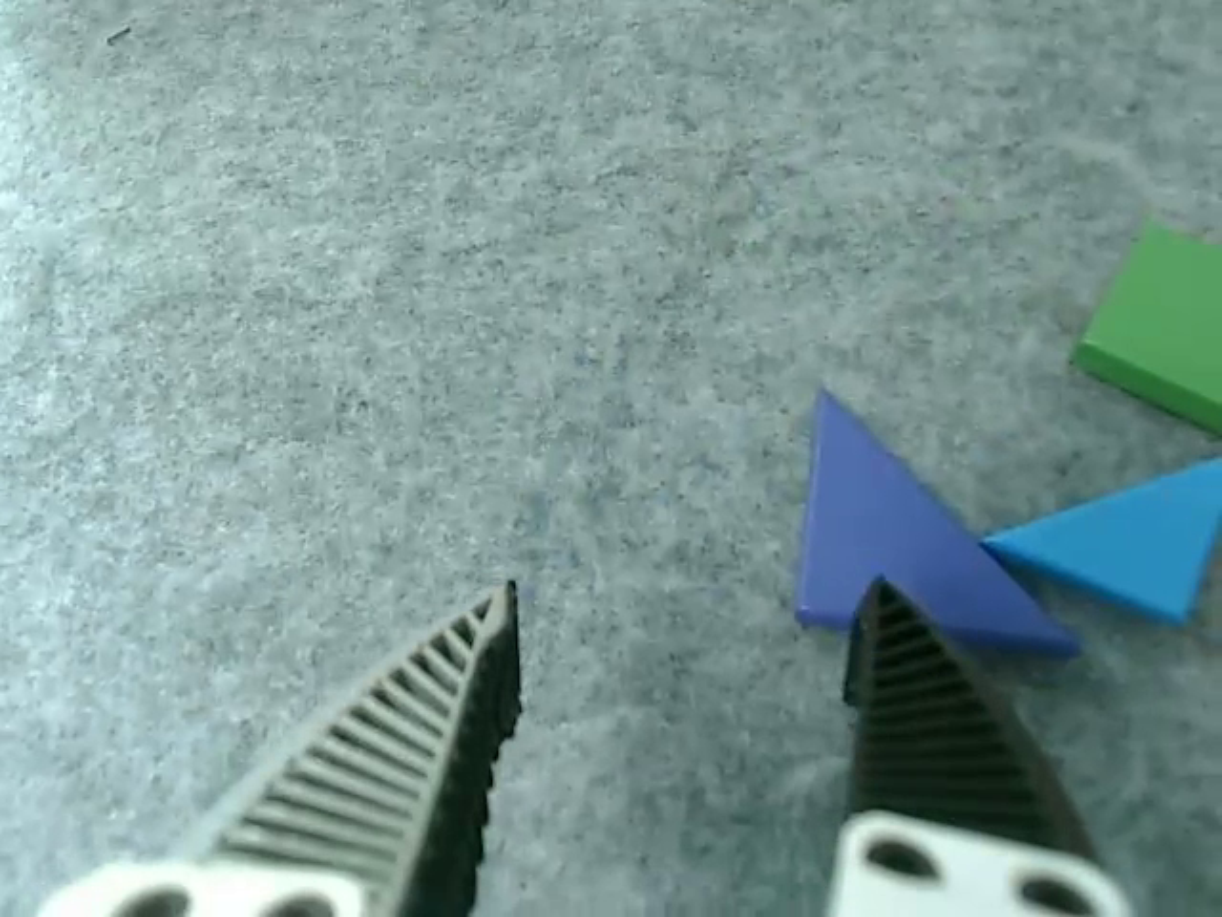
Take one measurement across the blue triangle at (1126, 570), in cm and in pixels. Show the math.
Physical size ≈ 1.9 cm
Edges: (1101, 496), (1140, 612)
Size in pixels = √((1140 − 1101)² + (612 − 496)²) = 122 px
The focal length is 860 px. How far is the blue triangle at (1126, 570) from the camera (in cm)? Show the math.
Distance = focal length × physical size / size in pixels = 860 × 1.9 / 122 = 13.4 cm
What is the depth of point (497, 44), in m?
0.215
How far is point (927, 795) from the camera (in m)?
0.085
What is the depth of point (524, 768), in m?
0.150
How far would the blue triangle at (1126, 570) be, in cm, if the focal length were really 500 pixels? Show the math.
Distance = focal length × physical size / size in pixels = 500 × 1.9 / 122 = 7.8 cm
